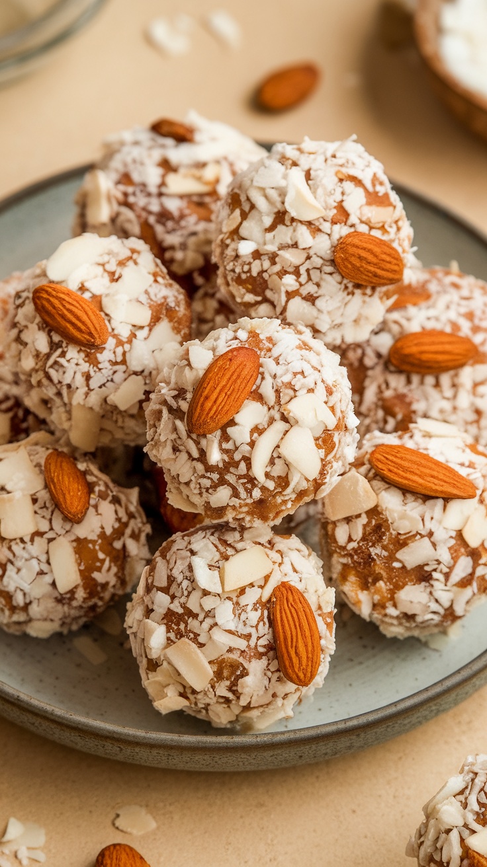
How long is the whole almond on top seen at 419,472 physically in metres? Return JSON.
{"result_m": 0.023}
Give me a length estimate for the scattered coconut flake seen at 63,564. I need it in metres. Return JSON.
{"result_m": 0.012}
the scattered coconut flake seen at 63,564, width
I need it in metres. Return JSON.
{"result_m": 0.006}
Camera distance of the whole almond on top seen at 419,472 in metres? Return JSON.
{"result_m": 0.302}
